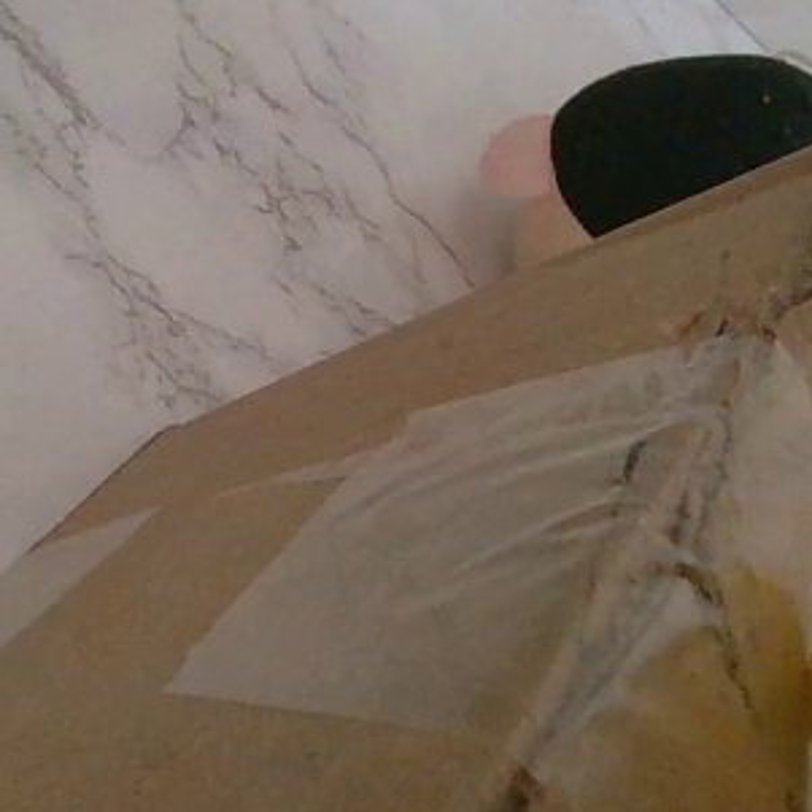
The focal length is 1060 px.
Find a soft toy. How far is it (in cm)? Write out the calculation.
Pixel: (675, 128)
Edges: (509, 196), (802, 70)
Apparent size = √((802 − 509)² + (196 − 70)²) = 319 px
Physical size ≈ 7.8 cm
Depth = focal length × physical size ÷ apparent size = 1060 × 7.8 ÷ 319 = 25.9 cm
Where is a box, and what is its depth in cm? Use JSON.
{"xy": [406, 667], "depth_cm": 9.0}
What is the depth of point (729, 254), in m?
0.123
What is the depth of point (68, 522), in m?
0.219
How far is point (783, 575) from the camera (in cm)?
9.3
